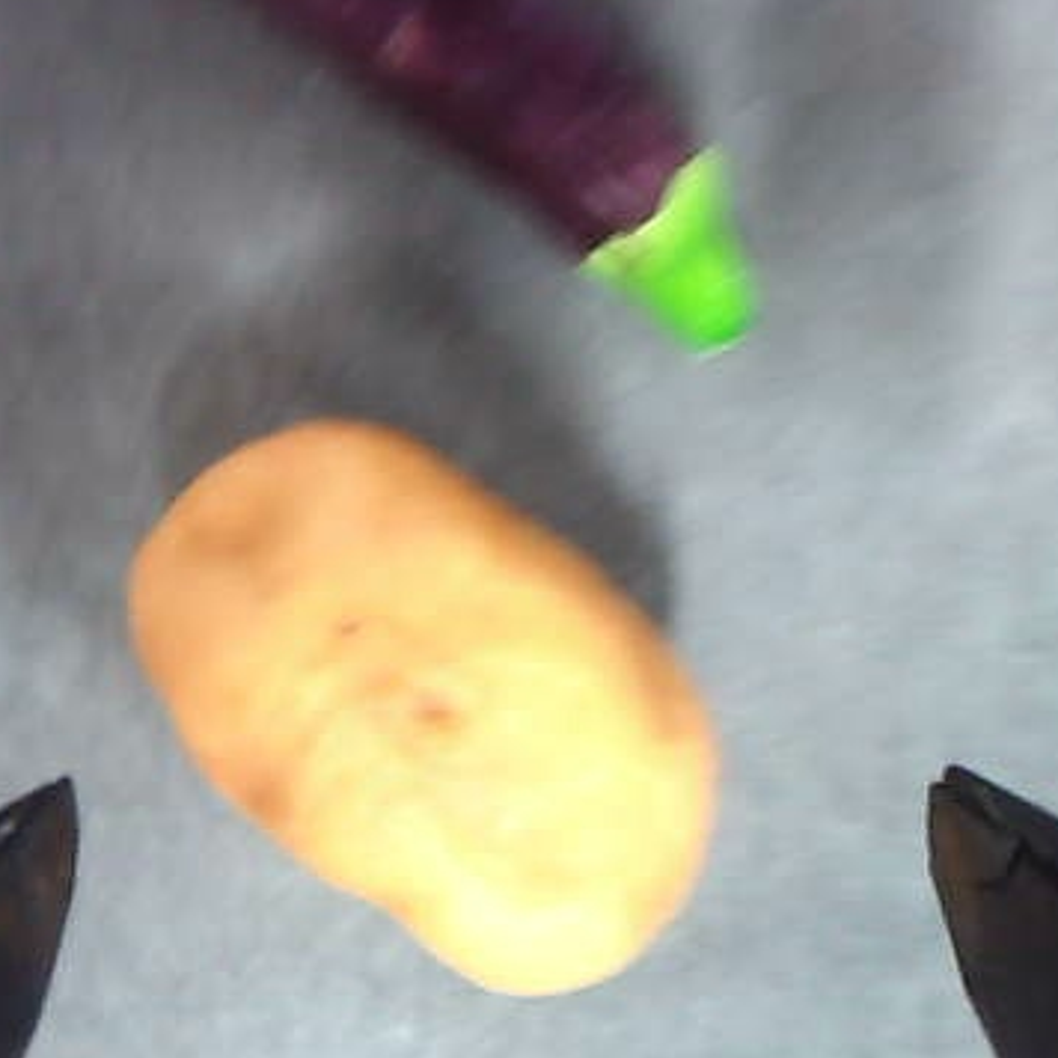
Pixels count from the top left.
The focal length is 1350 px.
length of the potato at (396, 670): 4 inches.
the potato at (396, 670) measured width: 2 inches.
